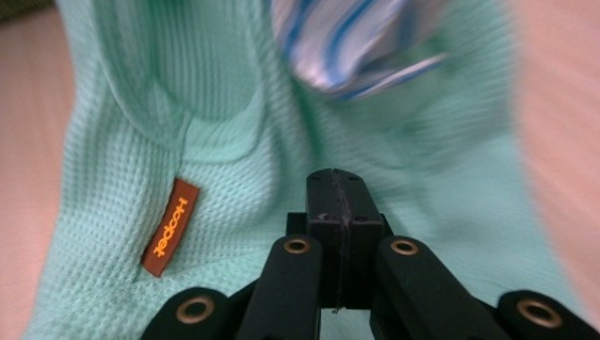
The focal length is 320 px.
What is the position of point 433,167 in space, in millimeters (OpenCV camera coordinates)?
(44, -1, 104)

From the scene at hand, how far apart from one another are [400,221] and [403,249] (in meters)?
0.031

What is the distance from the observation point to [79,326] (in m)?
0.086

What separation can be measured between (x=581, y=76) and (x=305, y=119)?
139 mm

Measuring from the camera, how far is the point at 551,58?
0.503 ft

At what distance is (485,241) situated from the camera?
0.093 meters

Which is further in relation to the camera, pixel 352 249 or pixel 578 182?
pixel 578 182

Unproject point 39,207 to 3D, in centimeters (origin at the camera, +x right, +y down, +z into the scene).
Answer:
(-11.5, 1.6, 13.9)

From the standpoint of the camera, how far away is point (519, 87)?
147mm

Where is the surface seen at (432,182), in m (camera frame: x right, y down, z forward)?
(0.043, 0.004, 0.102)

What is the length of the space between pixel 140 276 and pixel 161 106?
0.058 m

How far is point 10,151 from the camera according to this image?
155mm

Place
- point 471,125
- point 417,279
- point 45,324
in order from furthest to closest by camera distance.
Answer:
point 471,125
point 45,324
point 417,279

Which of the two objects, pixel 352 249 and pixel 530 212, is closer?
pixel 352 249

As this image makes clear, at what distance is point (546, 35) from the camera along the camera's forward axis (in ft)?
0.526

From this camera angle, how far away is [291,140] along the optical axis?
0.348 feet

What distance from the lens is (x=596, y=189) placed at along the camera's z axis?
0.399 ft

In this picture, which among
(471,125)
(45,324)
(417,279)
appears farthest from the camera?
(471,125)

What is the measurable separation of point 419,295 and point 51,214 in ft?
0.502

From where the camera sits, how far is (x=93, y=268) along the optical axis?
3.65 inches

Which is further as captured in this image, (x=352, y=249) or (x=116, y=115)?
(x=116, y=115)

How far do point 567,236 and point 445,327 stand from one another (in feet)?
0.336

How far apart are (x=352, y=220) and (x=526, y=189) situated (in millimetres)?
93
